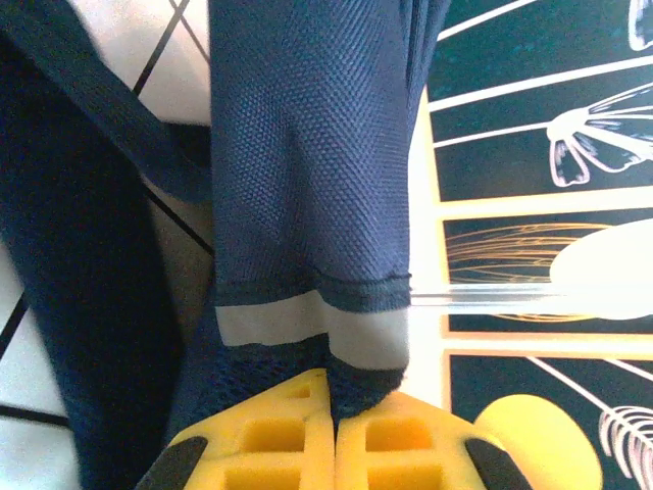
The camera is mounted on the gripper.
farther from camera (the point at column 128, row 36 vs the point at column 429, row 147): the point at column 429, row 147
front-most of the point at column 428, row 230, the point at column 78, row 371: the point at column 78, row 371
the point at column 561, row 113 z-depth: 40.4 centimeters
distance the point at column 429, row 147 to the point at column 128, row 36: 35.5 centimeters
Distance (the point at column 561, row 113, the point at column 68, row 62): 43.1 centimeters
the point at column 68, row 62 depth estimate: 12.6 centimeters
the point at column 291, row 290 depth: 7.9 centimeters
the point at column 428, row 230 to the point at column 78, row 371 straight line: 52.9 centimeters
